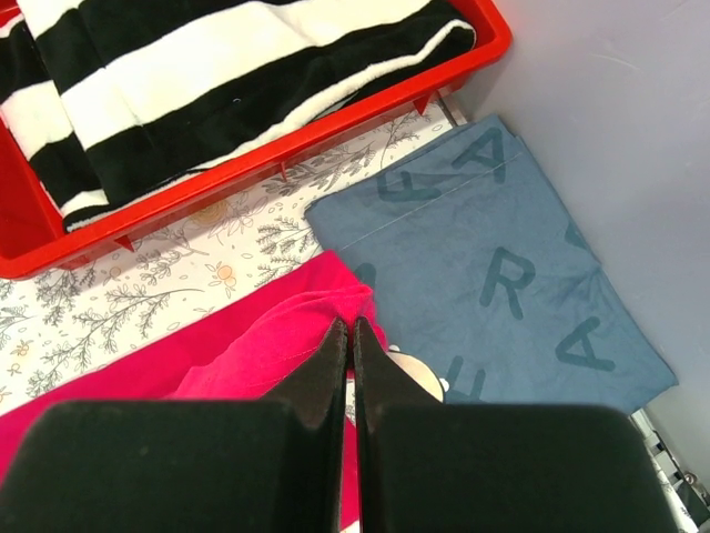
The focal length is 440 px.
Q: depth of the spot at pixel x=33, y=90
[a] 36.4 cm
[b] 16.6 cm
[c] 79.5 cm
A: [a]
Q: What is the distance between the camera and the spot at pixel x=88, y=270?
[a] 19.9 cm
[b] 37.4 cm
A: [b]
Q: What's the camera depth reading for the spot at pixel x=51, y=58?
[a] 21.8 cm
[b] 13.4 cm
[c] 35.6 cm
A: [c]
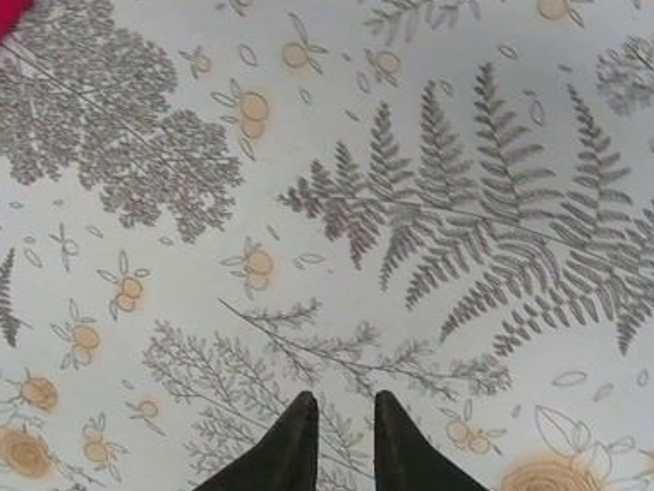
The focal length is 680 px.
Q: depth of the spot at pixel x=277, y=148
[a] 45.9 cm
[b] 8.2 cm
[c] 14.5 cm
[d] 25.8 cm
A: [d]
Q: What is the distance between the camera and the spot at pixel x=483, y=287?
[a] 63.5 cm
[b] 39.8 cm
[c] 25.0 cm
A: [c]
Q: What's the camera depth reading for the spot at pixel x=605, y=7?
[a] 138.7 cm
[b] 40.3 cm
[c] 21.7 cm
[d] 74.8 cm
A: [c]
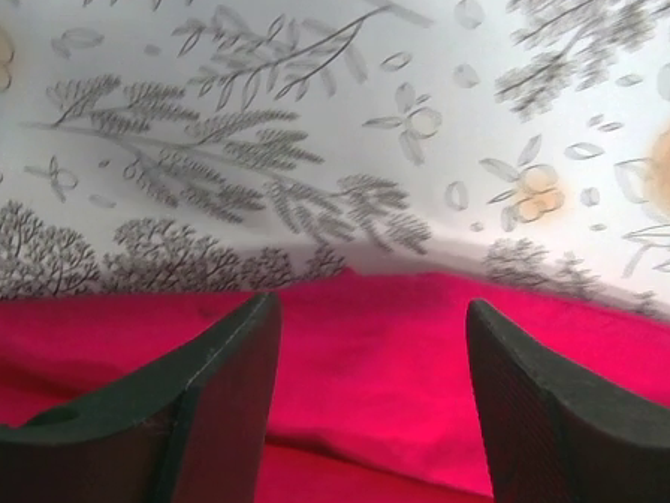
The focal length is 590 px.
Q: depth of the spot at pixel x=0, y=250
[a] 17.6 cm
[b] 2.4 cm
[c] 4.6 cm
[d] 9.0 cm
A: [a]
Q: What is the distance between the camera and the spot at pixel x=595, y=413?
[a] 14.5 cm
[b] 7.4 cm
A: [b]
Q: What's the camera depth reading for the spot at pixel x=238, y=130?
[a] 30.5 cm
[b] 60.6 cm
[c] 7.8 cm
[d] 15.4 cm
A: [d]
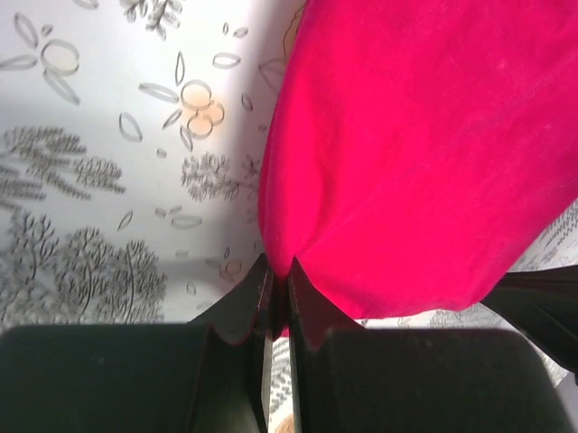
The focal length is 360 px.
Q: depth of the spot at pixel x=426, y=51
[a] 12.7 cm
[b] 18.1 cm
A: [a]
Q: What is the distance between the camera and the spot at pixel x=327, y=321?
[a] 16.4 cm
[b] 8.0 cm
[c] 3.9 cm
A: [b]
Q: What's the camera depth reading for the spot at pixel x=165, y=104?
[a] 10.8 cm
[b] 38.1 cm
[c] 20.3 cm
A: [a]
